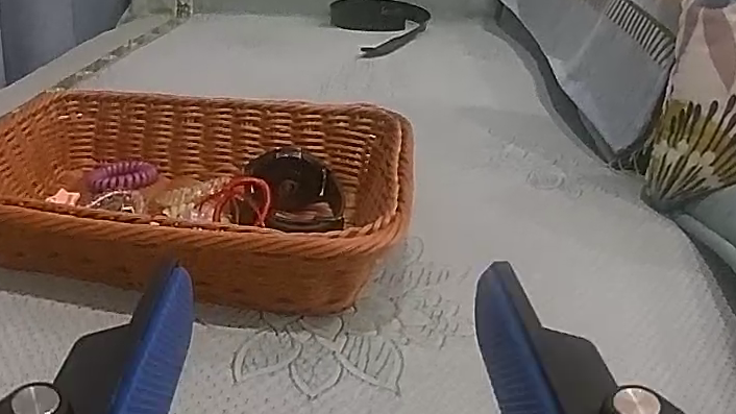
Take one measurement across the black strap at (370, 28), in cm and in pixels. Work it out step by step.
Actual size ≈ 15.6 cm
Opposite edges: (337, 28), (424, 28)
Apparent size = 424 − 337 = 87 px
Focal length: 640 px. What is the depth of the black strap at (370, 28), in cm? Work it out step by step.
Depth = focal length × actual size / apparent size = 640 × 15.6 / 87 = 114.8 cm
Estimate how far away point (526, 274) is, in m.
0.382
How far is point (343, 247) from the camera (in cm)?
29.4
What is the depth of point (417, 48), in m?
0.948
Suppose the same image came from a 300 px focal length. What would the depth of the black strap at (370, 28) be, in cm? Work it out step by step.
Depth = focal length × actual size / apparent size = 300 × 15.6 / 87 = 53.8 cm
